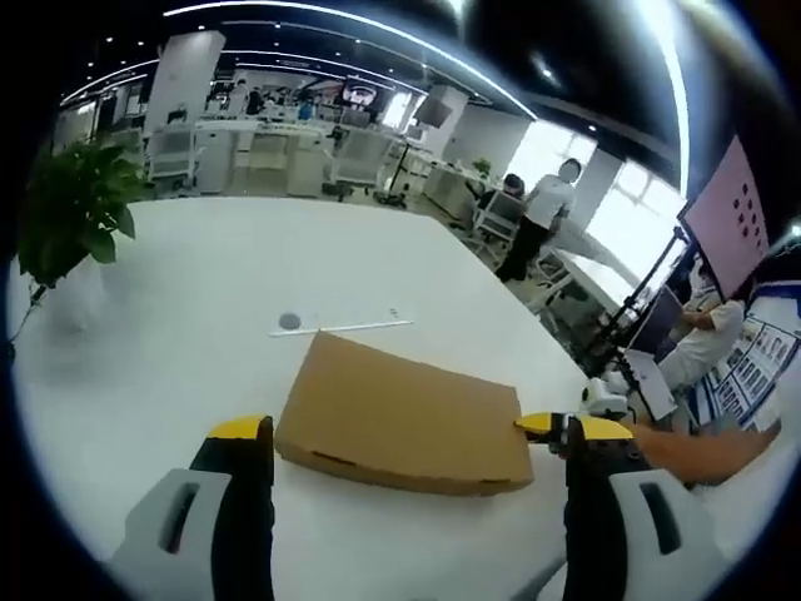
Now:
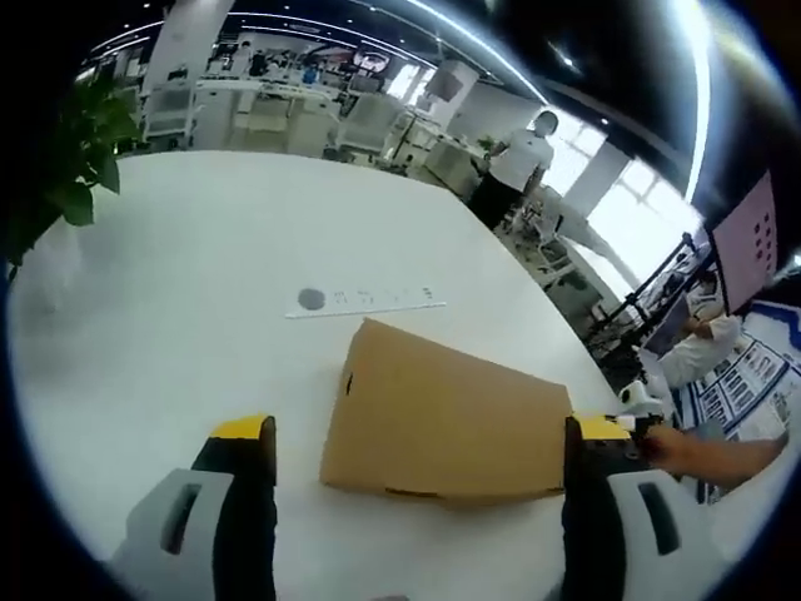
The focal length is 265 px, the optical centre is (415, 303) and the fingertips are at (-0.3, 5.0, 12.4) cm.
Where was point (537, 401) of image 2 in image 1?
[485, 401]
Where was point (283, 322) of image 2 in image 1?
[265, 340]
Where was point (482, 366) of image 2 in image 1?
[428, 371]
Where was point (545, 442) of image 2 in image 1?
[497, 437]
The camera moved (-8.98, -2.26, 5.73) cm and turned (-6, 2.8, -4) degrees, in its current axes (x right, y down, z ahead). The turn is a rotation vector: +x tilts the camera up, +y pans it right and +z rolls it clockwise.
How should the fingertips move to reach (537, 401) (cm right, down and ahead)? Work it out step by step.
Same point in image 1: (485, 401)
Lens distortion: too large to triangulate
Estimated depth ≈ 27.9 cm
Right of the camera ≈ 14.7 cm
Down from the camera ≈ 11.8 cm
From the fingertips = (right, down, depth) − fingertips = (14.7, 11.8, 27.9) − (-0.3, 5.0, 12.4) = (15.0, 6.8, 15.5) cm
Would closing now pinch that exact spot? no
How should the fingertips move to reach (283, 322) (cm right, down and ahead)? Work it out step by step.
Same point in image 1: (265, 340)
Lens distortion: too large to triangulate
Estimated depth ≈ 30.5 cm
Right of the camera ≈ -16.8 cm
Down from the camera ≈ 2.4 cm
From the fingertips = (right, down, depth) − fingertips = (-16.8, 2.4, 30.5) − (-0.3, 5.0, 12.4) = (-16.5, -2.6, 18.1) cm
Would closing now pinch that exact spot? no
